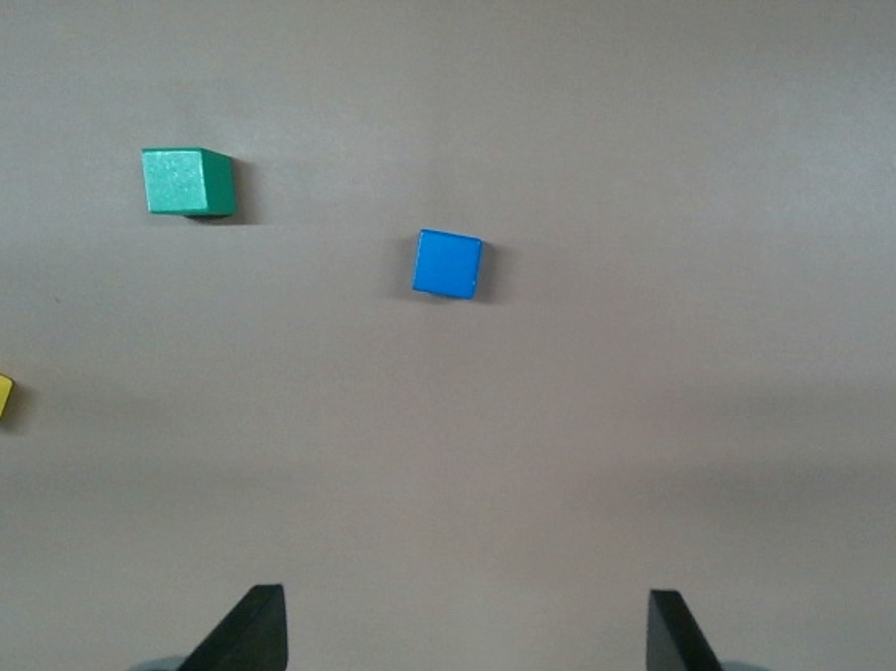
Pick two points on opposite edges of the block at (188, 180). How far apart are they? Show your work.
Physical size: about 5.2 cm
Edges: (188, 149), (188, 215)
Apparent size = 215 - 149 = 66 px
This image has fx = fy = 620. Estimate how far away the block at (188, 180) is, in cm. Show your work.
Depth = focal length * physical size / apparent size = 620 * 5.2 / 66 = 48.8 cm
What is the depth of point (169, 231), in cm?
54.2
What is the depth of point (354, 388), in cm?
56.8
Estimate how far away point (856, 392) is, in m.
0.565
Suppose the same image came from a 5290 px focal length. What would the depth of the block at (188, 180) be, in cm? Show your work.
Depth = focal length * physical size / apparent size = 5290 * 5.2 / 66 = 416.8 cm
